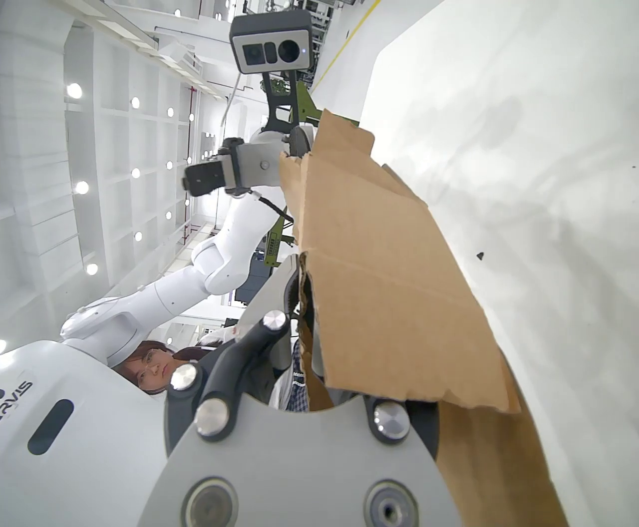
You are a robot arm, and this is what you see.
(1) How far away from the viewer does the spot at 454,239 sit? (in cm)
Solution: About 26.4 cm.
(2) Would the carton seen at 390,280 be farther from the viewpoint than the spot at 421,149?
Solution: No.
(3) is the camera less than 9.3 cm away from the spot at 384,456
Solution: Yes.
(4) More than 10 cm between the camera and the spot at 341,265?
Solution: No.
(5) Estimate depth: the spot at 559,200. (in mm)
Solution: About 164 mm.
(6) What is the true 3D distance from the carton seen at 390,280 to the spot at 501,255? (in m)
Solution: About 0.193 m.
